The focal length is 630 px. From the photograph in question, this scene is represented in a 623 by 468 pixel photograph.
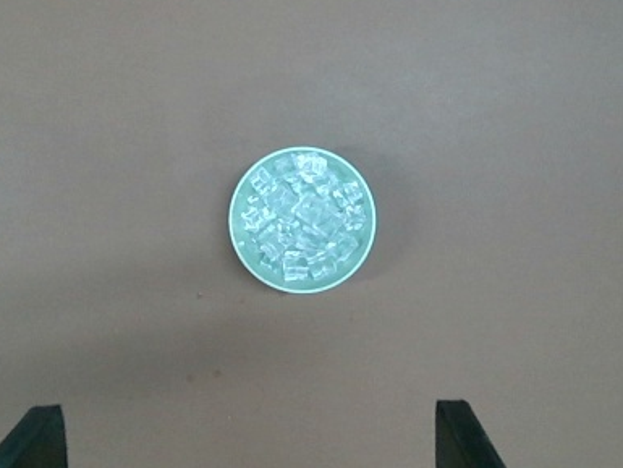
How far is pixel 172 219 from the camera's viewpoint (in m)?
0.62

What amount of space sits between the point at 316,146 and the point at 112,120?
0.21 meters

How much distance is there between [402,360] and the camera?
639 mm

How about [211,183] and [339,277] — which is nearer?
[339,277]

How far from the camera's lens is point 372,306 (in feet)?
2.08

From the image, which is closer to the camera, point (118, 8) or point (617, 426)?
point (118, 8)

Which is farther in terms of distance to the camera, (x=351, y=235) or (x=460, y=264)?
(x=460, y=264)

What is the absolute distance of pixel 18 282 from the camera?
24.84 inches

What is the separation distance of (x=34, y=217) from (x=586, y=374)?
0.57m

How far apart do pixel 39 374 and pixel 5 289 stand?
0.09m

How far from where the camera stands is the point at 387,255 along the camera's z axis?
628 millimetres

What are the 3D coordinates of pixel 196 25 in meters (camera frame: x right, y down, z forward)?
(-0.114, -0.207, 0.605)

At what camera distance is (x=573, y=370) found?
0.64 metres

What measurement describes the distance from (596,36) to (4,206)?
614 mm

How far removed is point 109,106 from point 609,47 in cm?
49.8

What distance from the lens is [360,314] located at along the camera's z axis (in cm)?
63.5

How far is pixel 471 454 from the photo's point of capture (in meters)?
0.13

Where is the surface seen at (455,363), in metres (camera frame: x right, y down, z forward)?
(0.143, 0.128, 0.640)

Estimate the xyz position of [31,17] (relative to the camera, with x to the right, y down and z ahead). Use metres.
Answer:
(-0.281, -0.218, 0.604)

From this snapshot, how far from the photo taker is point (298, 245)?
23.27 inches

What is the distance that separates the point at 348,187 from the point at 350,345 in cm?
16.4
